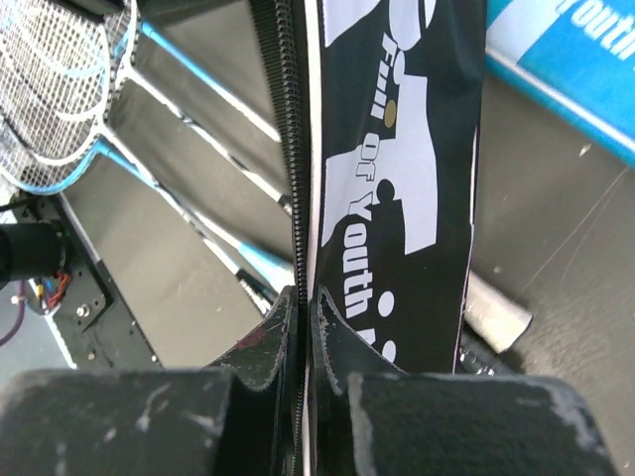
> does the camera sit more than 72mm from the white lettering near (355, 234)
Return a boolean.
true
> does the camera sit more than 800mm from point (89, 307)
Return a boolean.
false
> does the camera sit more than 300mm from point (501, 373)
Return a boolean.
false
